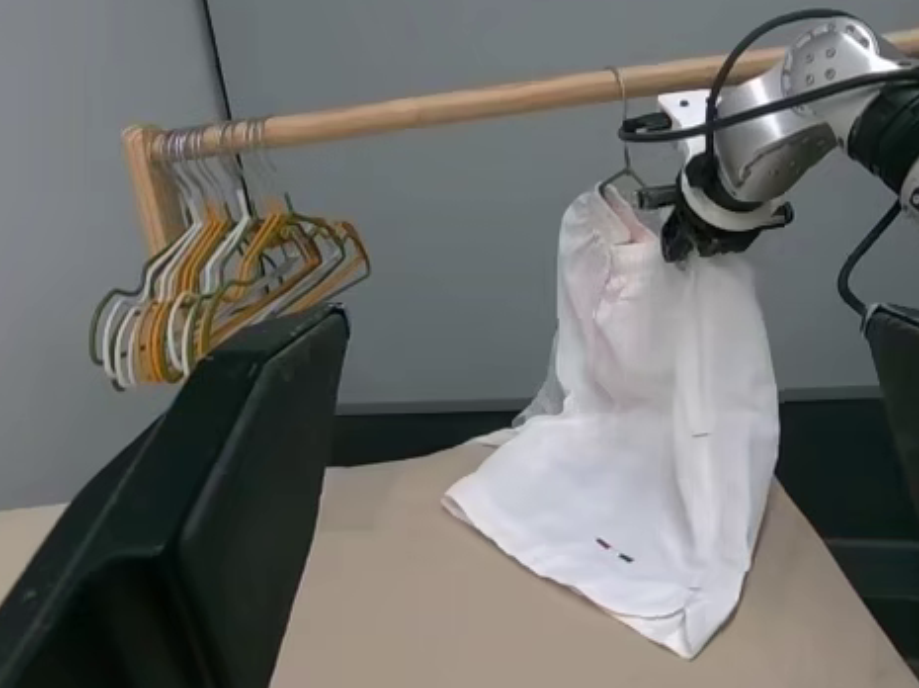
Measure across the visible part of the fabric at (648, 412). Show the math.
True size ~ 24.7 cm
Opposite edges: (574, 588), (715, 257)
Size in the image = sqrt((715 - 574)**2 + (588 - 257)**2) = 360 px
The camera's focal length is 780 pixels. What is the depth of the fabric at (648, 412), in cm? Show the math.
Depth = focal length * true size / size in the image = 780 * 24.7 / 360 = 53.5 cm
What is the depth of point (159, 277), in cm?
64.6
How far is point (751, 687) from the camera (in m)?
0.38
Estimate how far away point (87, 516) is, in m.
0.06
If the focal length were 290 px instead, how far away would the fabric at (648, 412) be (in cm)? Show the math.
Depth = focal length * true size / size in the image = 290 * 24.7 / 360 = 19.9 cm
